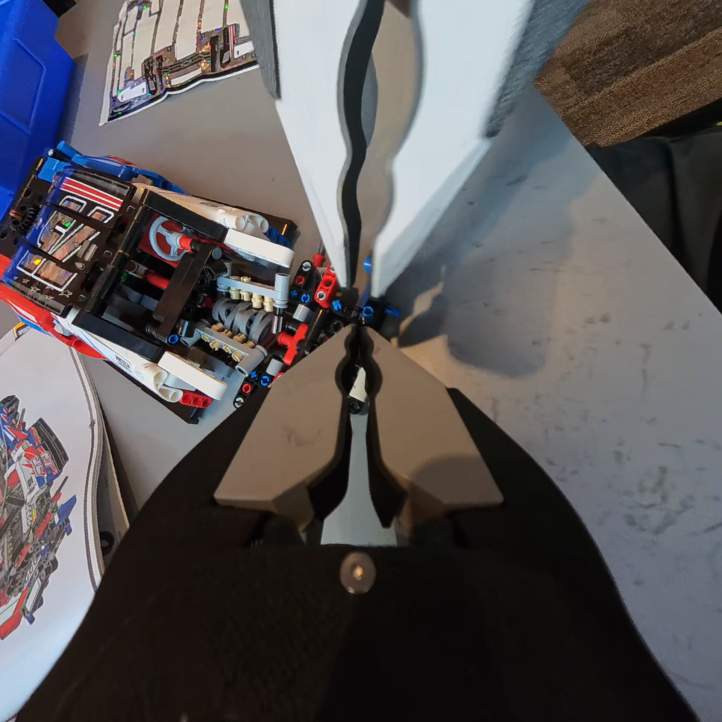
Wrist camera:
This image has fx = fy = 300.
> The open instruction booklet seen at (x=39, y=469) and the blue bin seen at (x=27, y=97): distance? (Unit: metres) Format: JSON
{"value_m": 0.324}
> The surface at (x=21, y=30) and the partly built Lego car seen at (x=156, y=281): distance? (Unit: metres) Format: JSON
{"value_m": 0.328}
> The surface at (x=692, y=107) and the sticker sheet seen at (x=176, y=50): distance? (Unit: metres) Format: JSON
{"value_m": 1.218}
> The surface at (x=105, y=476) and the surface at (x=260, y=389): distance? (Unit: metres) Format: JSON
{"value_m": 0.176}
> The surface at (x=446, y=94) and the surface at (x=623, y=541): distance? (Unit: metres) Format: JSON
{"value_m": 0.175}
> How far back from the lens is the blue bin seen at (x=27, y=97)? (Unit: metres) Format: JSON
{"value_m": 0.270}
